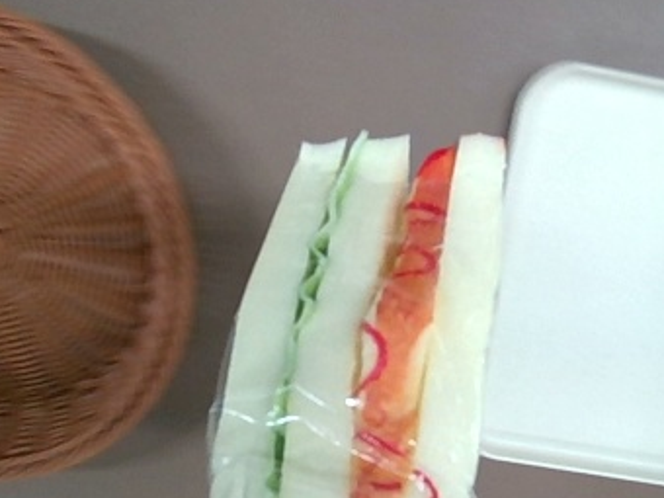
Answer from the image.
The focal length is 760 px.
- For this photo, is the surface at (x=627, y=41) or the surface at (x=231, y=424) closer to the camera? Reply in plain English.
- That's the surface at (x=231, y=424).
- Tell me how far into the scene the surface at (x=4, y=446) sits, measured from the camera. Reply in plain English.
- 51 cm from the camera.
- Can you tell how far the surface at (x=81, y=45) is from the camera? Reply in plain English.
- Maybe 49 cm.
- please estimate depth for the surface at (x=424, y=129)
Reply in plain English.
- Close to 48 cm.
